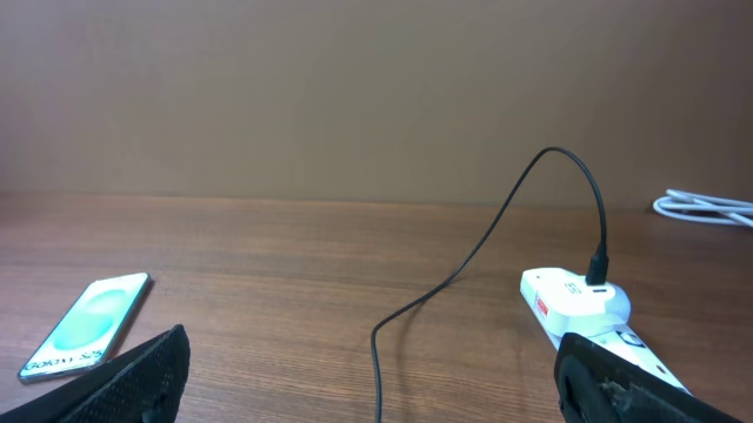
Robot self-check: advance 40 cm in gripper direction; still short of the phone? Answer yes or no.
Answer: no
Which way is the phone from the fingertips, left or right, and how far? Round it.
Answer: Taken left-right from the claw, the phone is located 28 cm left.
